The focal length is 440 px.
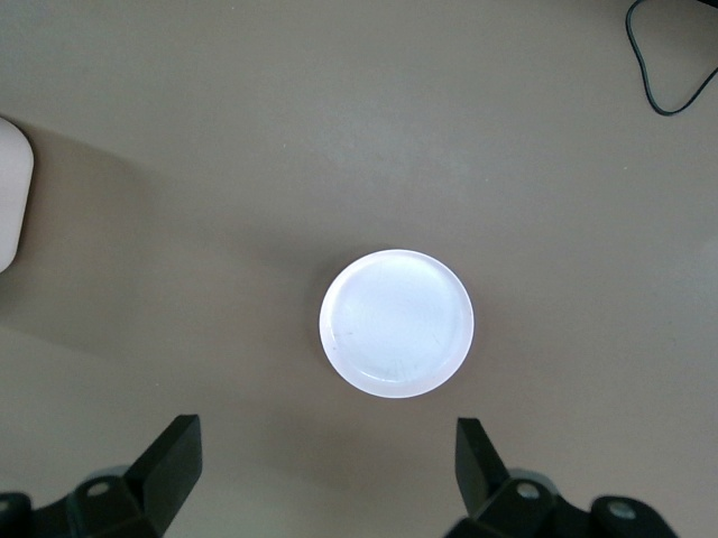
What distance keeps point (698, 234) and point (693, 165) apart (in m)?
0.081

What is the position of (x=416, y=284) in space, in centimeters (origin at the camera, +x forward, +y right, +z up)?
(51.9, 6.5, -1.6)

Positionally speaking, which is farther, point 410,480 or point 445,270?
point 410,480

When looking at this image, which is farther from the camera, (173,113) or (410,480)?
(410,480)

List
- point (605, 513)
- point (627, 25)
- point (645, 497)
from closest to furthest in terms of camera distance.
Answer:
1. point (605, 513)
2. point (627, 25)
3. point (645, 497)

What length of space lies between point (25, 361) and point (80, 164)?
272mm

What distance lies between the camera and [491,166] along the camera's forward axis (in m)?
0.503

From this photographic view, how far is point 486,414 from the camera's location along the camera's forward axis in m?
0.550

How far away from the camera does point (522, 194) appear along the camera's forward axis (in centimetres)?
50.7

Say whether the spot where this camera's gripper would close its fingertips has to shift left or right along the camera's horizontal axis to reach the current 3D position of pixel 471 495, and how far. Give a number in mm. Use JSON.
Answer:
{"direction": "right", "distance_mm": 43}

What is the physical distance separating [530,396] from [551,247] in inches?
7.45

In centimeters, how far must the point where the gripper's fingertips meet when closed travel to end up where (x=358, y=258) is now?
37.0

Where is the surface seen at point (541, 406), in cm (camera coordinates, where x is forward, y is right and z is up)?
(54.6, 22.7, -17.2)

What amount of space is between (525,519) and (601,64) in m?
0.534

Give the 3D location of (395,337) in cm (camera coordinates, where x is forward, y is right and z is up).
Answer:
(53.5, 4.1, -8.3)

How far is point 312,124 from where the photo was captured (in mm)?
504

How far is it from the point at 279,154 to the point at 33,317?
386mm

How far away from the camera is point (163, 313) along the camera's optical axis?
0.547 meters

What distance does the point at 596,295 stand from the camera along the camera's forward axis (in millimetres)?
522

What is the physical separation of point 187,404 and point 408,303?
31.7 centimetres

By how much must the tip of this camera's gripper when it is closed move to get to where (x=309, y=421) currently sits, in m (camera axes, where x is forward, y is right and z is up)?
(0.398, -0.058, -0.137)

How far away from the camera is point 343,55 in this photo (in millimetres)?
490

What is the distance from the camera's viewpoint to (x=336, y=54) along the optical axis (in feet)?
1.609

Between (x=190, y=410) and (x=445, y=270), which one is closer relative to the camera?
(x=445, y=270)

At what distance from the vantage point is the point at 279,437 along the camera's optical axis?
1.859 ft

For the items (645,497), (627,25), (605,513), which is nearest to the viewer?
(605,513)

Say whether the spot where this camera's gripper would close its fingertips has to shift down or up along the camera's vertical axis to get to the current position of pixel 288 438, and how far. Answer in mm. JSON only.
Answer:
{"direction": "down", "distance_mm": 160}
